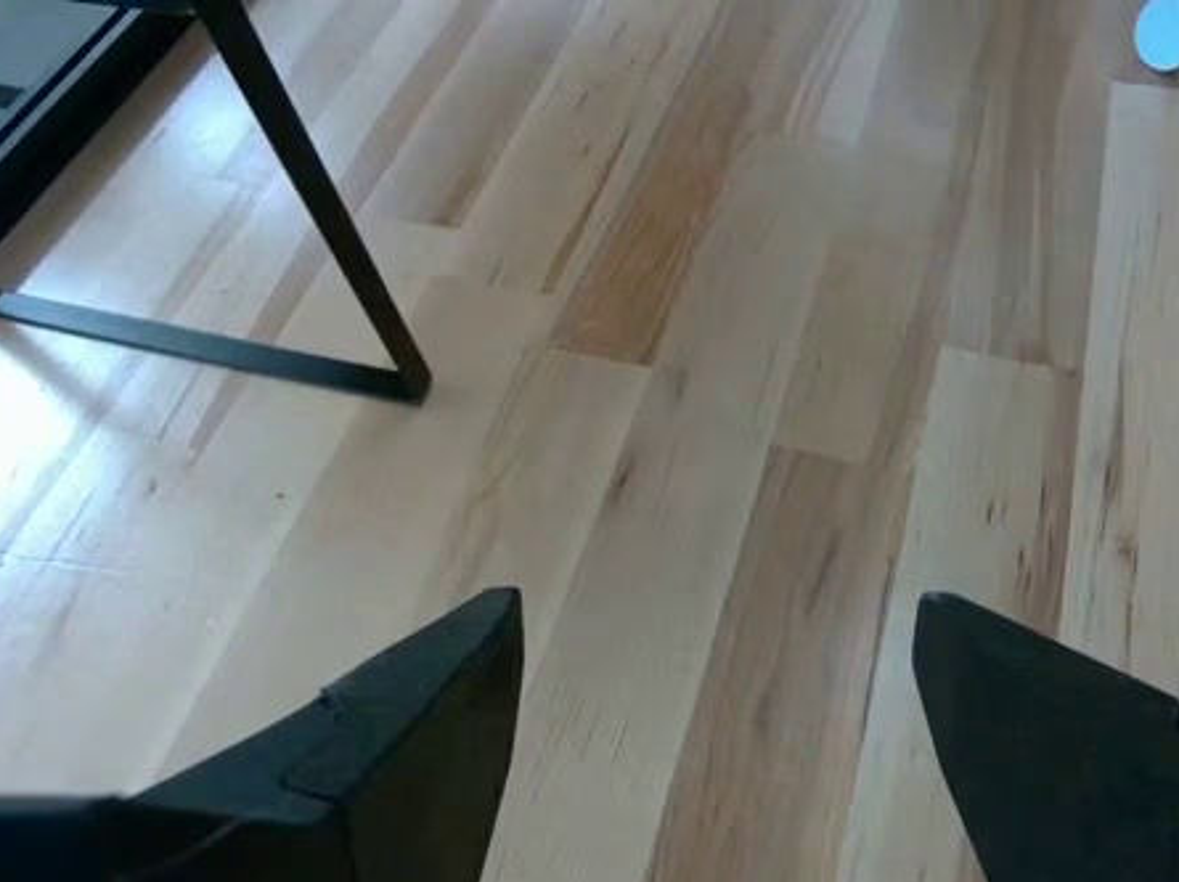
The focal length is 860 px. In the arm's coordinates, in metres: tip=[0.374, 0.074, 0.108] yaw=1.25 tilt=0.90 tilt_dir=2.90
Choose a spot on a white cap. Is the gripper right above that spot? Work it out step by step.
White cap: at (1172, 51)
Spot straight below the gripper: (748, 811)
Error right in the picture ≈ 0.172 m
Error up in the picture ≈ 0.260 m
Picture right, in the arm's axes = (cos(yaw), sin(yaw)) = (cos(1.25), sin(1.25)) = (0.315, 0.949)
Picture up, in the arm's axes = (-sin(yaw), cos(yaw)) = (-0.949, 0.315)
Move = error right × picture right + error up × picture up = 0.172 × (0.315, 0.949) + 0.260 × (-0.949, 0.315) = (-0.193, 0.245) m
Goal = tip + move = (0.374, 0.074) + (-0.193, 0.245) = (0.181, 0.319) m
Length of the move = √((-0.193)² + 0.245²) = 0.312 m
Lined up (within 0.02 m)? 0.312 ≥ 0.02, so no
